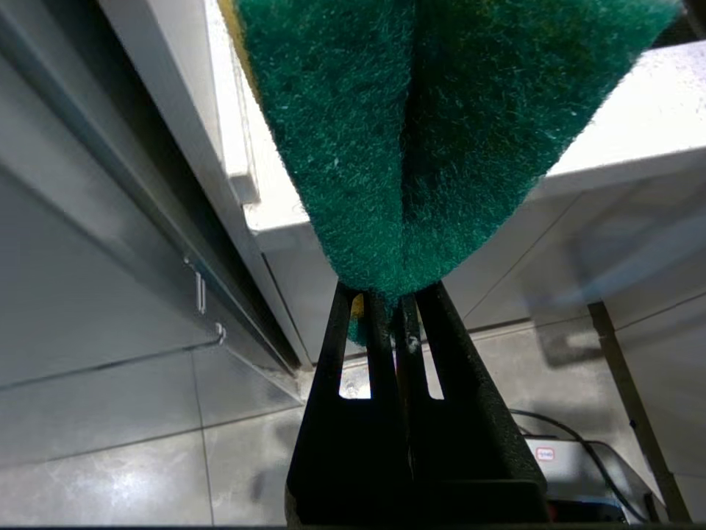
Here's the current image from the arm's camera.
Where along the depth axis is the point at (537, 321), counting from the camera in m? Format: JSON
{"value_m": 1.205}
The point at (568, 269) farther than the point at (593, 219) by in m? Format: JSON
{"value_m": 0.192}
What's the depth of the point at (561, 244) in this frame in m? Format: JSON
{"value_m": 0.669}
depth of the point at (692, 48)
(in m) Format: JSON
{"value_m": 0.451}
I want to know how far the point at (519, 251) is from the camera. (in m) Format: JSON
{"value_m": 0.647}
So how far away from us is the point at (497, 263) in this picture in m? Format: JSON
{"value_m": 0.669}
